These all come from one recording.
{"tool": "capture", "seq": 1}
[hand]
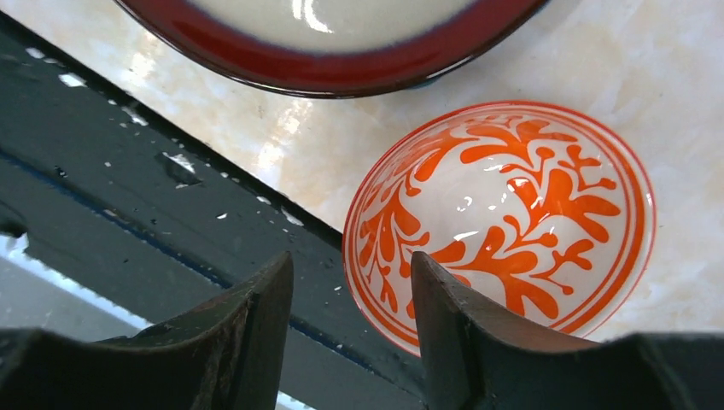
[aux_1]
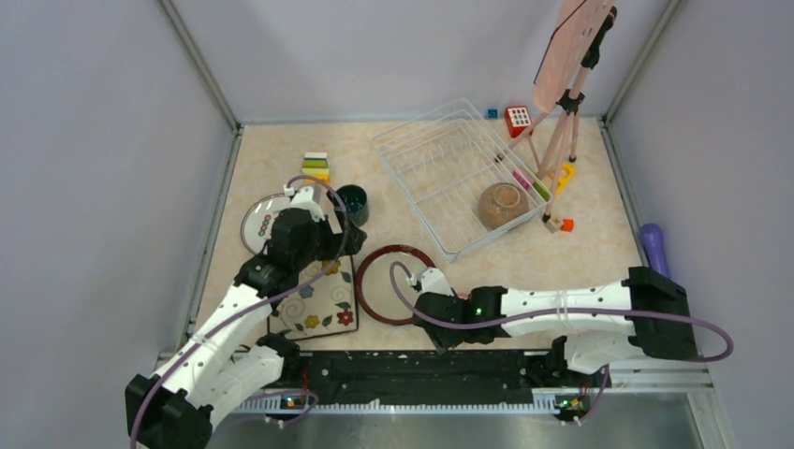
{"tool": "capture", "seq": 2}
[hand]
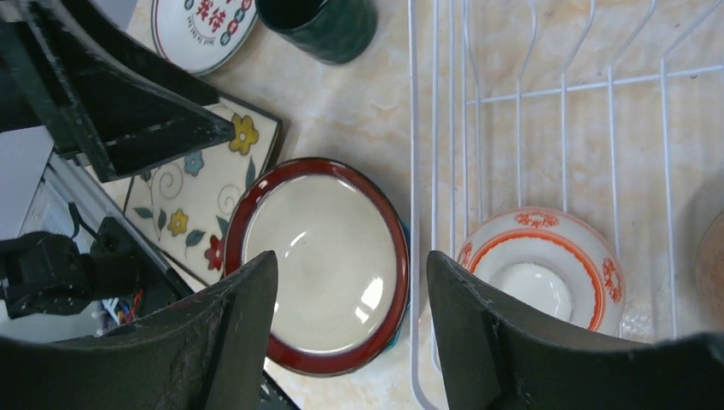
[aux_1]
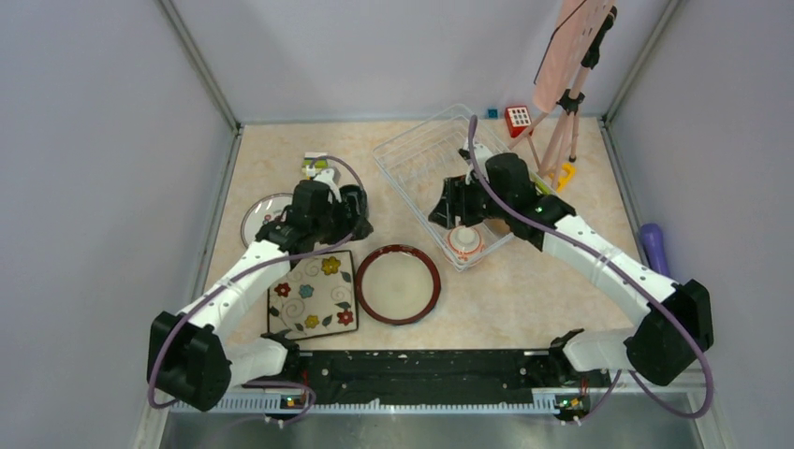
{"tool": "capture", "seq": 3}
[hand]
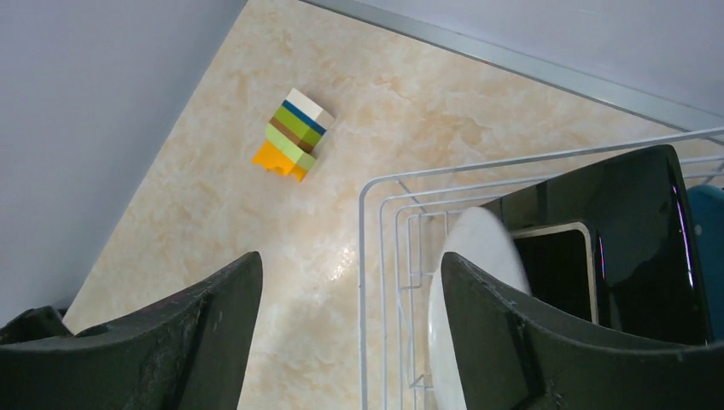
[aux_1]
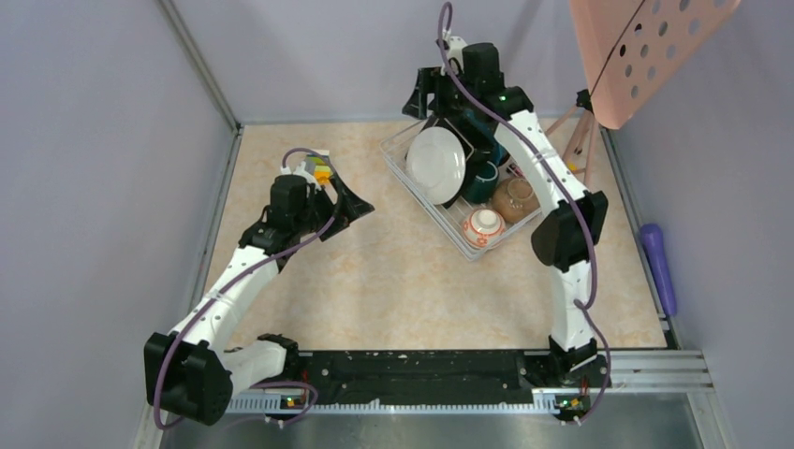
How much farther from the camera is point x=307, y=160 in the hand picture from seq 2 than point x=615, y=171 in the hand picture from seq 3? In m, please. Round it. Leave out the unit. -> 0.16
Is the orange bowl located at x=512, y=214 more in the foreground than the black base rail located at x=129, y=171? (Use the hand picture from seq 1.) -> yes
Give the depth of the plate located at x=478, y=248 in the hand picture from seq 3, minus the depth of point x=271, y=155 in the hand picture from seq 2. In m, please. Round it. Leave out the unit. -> -0.16
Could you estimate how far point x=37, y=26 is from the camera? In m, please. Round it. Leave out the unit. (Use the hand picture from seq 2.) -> 0.17
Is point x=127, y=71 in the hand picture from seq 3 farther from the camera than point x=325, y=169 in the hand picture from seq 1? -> yes
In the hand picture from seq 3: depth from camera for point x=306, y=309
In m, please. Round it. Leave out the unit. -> 0.45
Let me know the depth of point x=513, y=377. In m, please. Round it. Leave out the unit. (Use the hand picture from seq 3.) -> 0.08
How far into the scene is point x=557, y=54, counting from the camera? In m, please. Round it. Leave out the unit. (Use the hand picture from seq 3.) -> 0.38
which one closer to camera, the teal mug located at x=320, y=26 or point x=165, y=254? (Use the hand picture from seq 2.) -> teal mug located at x=320, y=26
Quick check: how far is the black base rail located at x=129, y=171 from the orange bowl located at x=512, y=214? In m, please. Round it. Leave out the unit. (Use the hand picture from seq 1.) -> 0.19
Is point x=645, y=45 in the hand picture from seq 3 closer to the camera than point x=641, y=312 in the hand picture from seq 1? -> no
